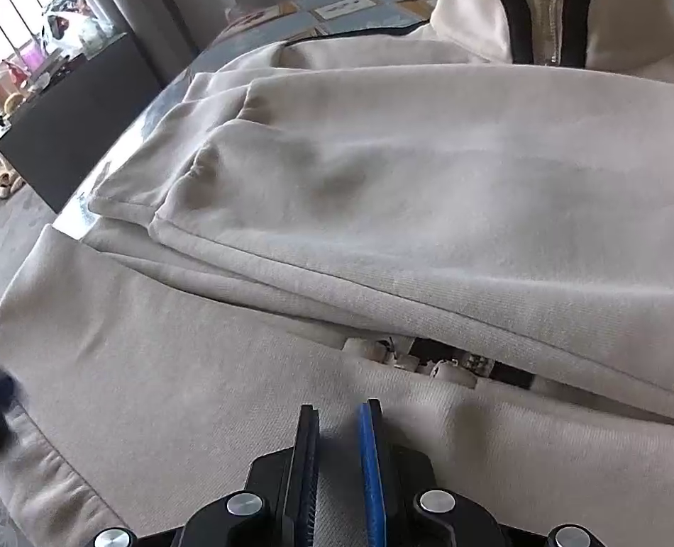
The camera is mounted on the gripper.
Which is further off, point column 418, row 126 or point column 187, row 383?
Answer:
point column 418, row 126
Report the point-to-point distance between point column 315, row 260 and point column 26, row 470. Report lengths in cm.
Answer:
15.4 centimeters
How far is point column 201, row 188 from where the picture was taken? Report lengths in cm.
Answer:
20.9 centimeters
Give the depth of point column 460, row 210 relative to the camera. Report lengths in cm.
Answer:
16.0 centimeters
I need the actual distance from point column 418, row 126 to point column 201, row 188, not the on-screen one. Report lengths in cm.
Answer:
11.1 centimeters
